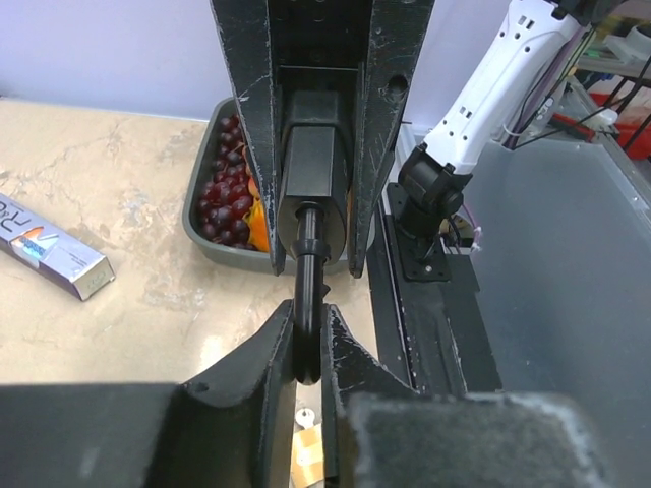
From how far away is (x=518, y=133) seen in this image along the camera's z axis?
31.73 inches

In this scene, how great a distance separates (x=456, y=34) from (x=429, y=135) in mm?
309

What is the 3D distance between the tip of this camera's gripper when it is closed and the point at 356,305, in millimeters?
393

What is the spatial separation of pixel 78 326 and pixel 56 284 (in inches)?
2.70

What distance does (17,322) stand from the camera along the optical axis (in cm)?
44.7

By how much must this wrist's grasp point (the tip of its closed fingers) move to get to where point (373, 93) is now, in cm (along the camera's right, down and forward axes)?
(2.4, -8.3, 0.3)

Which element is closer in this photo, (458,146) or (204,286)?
(458,146)

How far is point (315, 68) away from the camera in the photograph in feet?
0.54

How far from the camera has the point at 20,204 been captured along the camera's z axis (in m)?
0.50

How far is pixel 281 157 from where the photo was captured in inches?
6.19

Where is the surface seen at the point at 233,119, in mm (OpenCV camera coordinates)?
(-164, -213, 658)

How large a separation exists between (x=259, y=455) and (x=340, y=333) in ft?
0.17

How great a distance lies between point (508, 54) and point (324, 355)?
1.480 ft

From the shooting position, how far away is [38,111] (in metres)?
0.68

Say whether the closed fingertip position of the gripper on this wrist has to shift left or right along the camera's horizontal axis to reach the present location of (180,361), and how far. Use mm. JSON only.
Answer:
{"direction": "left", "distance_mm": 165}

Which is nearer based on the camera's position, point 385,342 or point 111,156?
point 385,342

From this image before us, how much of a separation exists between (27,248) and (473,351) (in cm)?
55.9

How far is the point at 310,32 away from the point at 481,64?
1.207 ft

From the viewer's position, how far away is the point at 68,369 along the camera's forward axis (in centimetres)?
42.4

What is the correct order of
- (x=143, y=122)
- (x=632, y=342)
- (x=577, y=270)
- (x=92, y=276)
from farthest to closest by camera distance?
(x=143, y=122) → (x=577, y=270) → (x=632, y=342) → (x=92, y=276)

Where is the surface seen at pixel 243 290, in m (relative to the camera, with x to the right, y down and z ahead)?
(-0.116, 0.056, 0.521)

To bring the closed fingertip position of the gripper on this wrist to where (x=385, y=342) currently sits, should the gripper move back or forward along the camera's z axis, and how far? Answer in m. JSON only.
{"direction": "forward", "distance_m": 0.363}

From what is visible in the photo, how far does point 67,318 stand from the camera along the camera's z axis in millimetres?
458

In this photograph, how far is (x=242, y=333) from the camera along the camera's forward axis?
0.48 meters

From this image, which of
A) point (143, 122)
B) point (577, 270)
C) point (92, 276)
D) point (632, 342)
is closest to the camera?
point (92, 276)

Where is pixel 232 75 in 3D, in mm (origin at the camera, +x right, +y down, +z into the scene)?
(-38, -65, 148)
